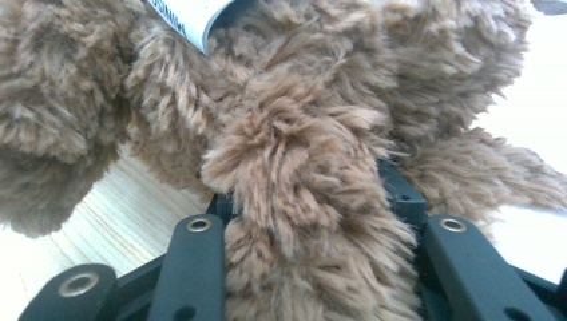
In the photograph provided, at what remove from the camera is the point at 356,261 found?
0.067m

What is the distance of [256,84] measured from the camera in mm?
78

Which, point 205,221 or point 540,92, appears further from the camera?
point 540,92

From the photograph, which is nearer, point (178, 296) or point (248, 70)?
point (178, 296)

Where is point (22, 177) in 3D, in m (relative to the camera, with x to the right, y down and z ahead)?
(-0.078, 0.005, 0.087)

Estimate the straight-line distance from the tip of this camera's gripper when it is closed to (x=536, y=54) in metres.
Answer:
0.232

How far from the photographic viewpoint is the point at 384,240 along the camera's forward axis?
6.9 cm

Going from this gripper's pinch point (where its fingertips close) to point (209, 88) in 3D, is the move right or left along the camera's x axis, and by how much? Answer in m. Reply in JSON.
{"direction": "left", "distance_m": 0.030}

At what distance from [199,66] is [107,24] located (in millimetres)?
31

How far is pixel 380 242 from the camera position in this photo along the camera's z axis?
6.9 cm

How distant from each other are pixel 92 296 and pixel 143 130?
0.058 metres

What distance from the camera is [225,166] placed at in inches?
2.95

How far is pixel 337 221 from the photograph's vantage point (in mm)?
69

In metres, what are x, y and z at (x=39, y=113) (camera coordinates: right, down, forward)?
(-0.069, -0.013, 0.081)

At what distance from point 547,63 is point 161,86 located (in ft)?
0.870

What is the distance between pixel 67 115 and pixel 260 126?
0.058 metres

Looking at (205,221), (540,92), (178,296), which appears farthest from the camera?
(540,92)

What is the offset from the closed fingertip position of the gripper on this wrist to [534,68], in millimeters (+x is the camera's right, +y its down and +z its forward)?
(172, -72, 96)

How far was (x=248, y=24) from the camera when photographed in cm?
7.9

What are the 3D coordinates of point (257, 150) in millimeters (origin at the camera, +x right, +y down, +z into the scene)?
(-7, -2, 75)

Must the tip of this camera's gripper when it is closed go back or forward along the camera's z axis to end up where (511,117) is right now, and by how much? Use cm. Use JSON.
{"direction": "forward", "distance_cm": 6.3}

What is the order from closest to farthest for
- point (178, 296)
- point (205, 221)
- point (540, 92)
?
point (178, 296)
point (205, 221)
point (540, 92)

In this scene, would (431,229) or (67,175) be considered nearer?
(431,229)

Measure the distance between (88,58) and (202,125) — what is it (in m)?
0.039

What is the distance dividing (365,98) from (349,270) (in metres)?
0.046

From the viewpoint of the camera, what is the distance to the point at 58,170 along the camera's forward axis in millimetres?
93

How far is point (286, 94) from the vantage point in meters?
0.077
